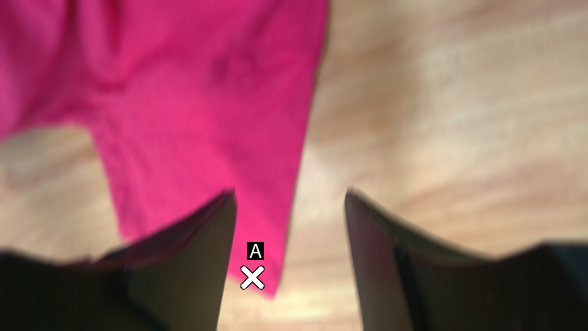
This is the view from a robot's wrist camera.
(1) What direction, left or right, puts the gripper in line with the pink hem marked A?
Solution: Pretty sure it's left.
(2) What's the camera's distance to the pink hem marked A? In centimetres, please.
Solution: Somewhere near 25.5 cm.
